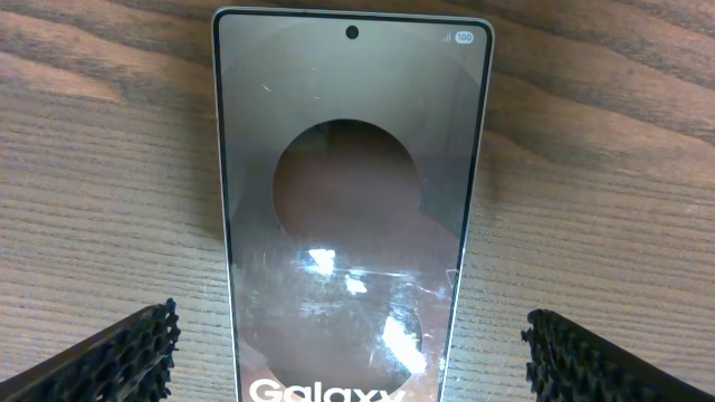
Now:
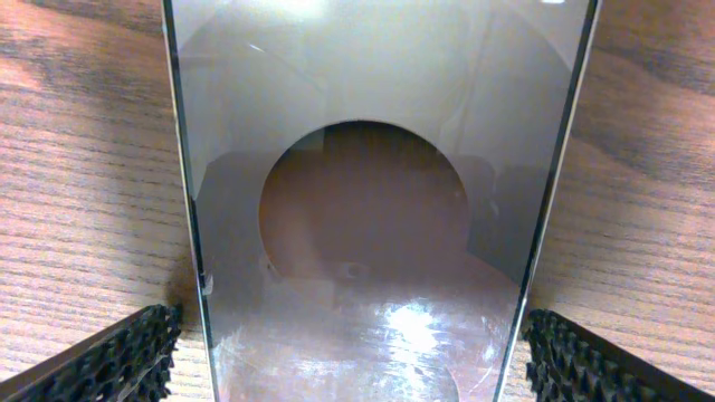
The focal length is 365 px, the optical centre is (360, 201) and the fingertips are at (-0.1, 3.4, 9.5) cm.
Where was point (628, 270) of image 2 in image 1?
[543, 231]
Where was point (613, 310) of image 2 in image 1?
[536, 263]
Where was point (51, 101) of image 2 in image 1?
[125, 109]
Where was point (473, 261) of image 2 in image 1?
[425, 219]
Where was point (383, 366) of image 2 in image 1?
[363, 305]
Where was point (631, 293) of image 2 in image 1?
[547, 249]
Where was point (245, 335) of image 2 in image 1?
[259, 282]
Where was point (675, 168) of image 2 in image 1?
[565, 154]
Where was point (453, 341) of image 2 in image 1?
[414, 282]
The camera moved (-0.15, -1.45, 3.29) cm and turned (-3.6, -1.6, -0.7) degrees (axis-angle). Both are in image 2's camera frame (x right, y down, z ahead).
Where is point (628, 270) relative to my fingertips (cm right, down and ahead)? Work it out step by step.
Match in image 1: (543, 231)
Lens distortion: small
With the camera's turn undone = (543, 231) rotated by (3.6, 1.6, 0.7) degrees = (555, 211)
Disparity in x = 555 − 628 = -73 px
Pixels from centre = 555 − 360 = 195 px
Depth = (focal length × move right − pixels from centre × move ahead) / disparity = (365 × (-0.15) − 195 × 3.29) / (-73) = (-54.75 − 641.55) / (-73) = -696.3 / (-73) = 9.5 cm
Right of the camera = (x − centre x) × depth / focal length = (628 − 360) × 9.5 / 365 = 7.0 cm
Down from the camera = (y − centre y) × depth / focal length = (270 − 201) × 9.5 / 365 = 1.8 cm
Offset = (right, down, depth) − fingertips = (7.0, 1.8, 9.5) − (-0.1, 3.4, 9.5) = (7.1, -1.6, 0.0) cm
Would closing now pinch that exact spot? no
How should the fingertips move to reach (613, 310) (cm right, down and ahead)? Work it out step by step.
Match in image 1: (536, 263)
Lens distortion: small
With the camera's turn undone = (536, 263) rotated by (3.6, 1.6, 0.7) degrees = (546, 243)
Disparity in x = 546 − 613 = -67 px
Pixels from centre = 546 − 360 = 186 px
Depth = (focal length × move right − pixels from centre × move ahead) / disparity = (365 × (-0.15) − 186 × 3.29) / (-67) = (-54.75 − 611.94) / (-67) = -666.69 / (-67) = 10.0 cm
Right of the camera = (x − centre x) × depth / focal length = (613 − 360) × 10.0 / 365 = 6.9 cm
Down from the camera = (y − centre y) × depth / focal length = (310 − 201) × 10.0 / 365 = 3.0 cm
Offset = (right, down, depth) − fingertips = (6.9, 3.0, 10.0) − (-0.1, 3.4, 9.5) = (7.0, -0.4, 0.5) cm
Would closing now pinch that exact spot? no
